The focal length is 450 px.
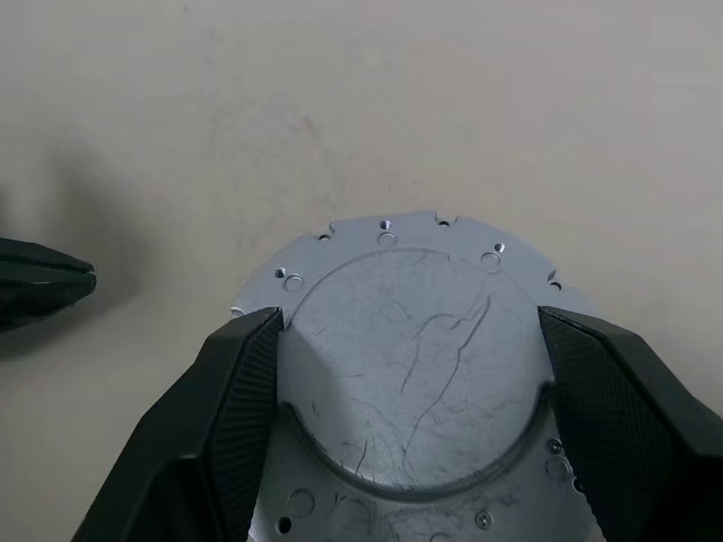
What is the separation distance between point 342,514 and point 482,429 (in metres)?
0.031

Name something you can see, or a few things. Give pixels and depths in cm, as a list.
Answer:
- lid [412, 373]: 9.1 cm

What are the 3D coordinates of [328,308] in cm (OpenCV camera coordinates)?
(-0.6, 0.8, 10.1)

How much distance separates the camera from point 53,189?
0.180 metres

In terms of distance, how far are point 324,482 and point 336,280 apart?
0.043 m

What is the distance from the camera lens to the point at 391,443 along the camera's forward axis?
86 millimetres

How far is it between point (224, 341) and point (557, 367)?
64 mm

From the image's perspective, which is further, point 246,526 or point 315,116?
point 315,116

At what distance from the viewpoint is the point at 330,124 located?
7.78 inches

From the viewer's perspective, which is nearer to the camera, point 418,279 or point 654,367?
point 654,367

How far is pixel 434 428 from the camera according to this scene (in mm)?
87

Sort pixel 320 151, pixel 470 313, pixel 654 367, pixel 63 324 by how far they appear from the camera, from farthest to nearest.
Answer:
pixel 320 151, pixel 63 324, pixel 470 313, pixel 654 367

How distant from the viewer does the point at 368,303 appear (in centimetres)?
10.0

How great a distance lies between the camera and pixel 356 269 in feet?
0.346

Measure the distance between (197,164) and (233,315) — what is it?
4.13 inches

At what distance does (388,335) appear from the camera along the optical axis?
0.313ft

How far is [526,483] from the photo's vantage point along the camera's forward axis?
8.2 centimetres

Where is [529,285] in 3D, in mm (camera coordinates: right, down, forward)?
(39, 3, 100)
